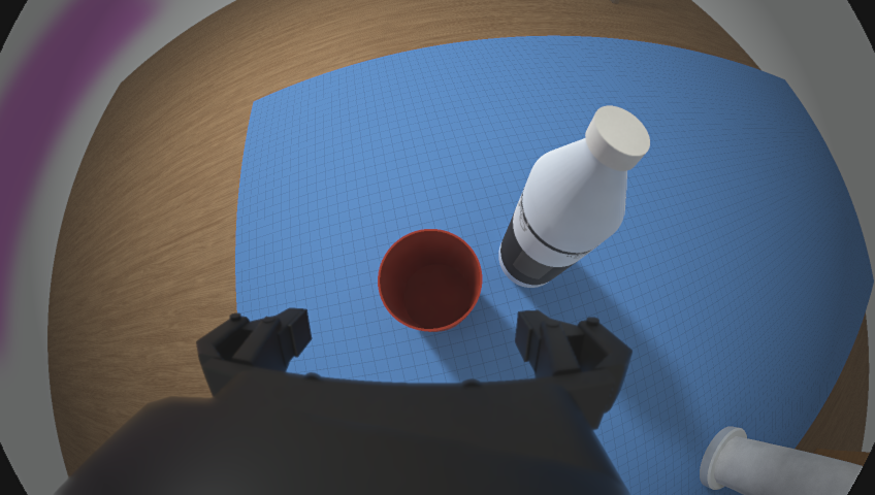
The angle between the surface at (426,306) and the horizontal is 0°.
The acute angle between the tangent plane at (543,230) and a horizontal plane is 90°.
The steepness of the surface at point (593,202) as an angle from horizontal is 63°.
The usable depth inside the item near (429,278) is 9 cm.
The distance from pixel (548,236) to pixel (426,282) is 15 cm.
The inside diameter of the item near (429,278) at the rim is 7 cm.
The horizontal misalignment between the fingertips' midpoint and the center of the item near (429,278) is 4 cm.
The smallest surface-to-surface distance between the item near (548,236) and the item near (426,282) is 3 cm.
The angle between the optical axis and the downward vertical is 19°.
